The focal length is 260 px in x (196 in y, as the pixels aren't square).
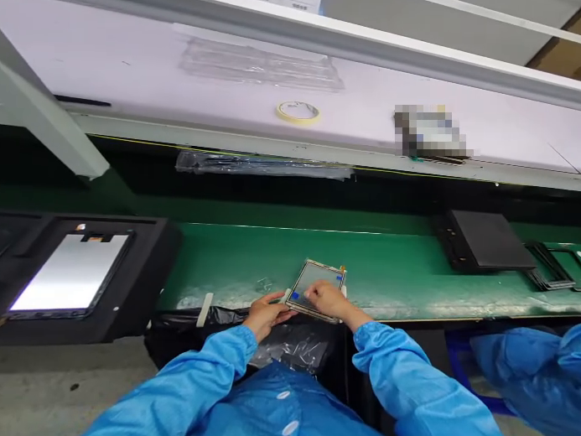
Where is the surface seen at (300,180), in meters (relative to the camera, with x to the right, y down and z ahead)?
(0.042, -0.197, 1.016)

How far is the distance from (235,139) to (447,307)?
0.85m

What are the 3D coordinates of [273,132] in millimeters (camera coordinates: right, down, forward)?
(-30, -212, 479)

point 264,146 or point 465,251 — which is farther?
point 465,251

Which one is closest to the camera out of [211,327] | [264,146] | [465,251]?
[264,146]

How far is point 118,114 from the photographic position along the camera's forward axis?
46.2 cm

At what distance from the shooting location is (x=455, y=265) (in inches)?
33.25

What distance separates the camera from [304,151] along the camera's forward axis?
47.8cm

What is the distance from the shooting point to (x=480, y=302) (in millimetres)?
787

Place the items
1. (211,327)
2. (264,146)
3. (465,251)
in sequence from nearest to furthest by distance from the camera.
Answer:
(264,146) < (211,327) < (465,251)

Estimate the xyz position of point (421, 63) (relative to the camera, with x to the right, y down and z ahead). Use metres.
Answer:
(0.129, -0.204, 0.218)

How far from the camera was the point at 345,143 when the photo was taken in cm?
47.9

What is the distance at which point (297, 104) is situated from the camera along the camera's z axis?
20.89 inches

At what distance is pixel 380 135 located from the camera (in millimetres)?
512

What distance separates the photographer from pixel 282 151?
1.559 feet

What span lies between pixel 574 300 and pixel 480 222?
52.9 cm

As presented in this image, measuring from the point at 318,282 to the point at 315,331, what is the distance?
548 millimetres

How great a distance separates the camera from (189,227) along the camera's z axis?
996 millimetres

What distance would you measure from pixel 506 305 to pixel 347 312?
26.52 inches

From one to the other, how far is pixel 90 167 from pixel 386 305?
2.675 feet

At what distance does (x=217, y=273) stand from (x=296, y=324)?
18.01 inches

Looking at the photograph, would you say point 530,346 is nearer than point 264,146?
No
